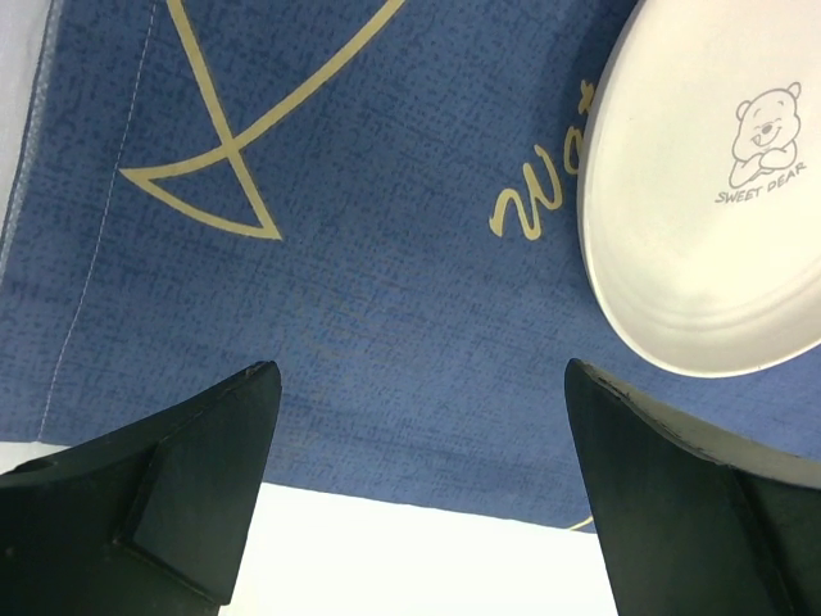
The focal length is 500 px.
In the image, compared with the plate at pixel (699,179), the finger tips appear lower.
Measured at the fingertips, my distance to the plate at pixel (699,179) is 0.144 m.
